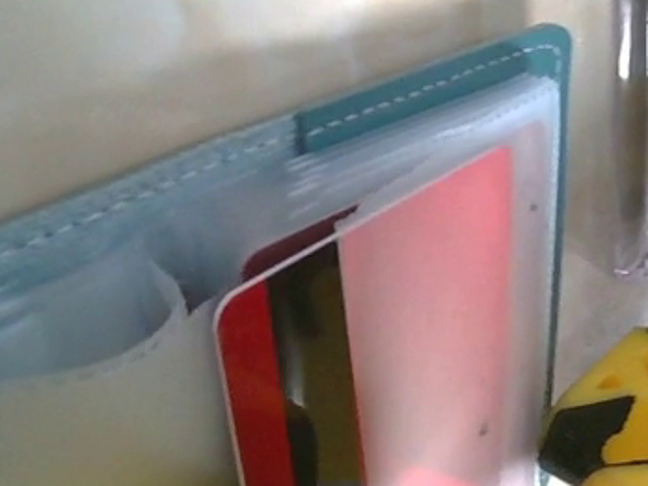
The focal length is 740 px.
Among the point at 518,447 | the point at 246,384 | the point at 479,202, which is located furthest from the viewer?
the point at 518,447

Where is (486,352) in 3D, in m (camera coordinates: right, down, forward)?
(0.025, 0.017, 0.109)

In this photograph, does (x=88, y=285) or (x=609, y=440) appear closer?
(x=88, y=285)

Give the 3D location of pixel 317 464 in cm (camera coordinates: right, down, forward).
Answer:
(-0.1, 2.6, 8.5)

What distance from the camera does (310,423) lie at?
3.26 inches

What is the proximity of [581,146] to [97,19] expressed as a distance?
0.369 ft

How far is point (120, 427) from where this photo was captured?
3.13 inches

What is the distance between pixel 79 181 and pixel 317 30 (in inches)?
1.43

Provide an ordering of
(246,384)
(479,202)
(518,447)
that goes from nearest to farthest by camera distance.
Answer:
1. (246,384)
2. (479,202)
3. (518,447)

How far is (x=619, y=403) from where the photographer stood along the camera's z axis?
0.14m

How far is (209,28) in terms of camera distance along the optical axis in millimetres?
82

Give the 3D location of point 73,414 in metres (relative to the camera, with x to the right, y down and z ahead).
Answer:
(-0.026, 0.018, 0.076)

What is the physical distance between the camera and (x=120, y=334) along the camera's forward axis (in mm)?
79

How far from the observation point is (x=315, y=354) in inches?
3.20

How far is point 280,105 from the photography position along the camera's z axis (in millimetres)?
92

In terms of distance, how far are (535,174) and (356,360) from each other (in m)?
0.04

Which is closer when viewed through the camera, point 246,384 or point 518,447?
point 246,384

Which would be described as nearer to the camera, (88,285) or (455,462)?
(88,285)

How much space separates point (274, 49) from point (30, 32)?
0.03 meters

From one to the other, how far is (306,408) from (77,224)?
31 millimetres

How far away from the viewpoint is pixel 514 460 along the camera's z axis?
127mm

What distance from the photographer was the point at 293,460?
0.08 meters
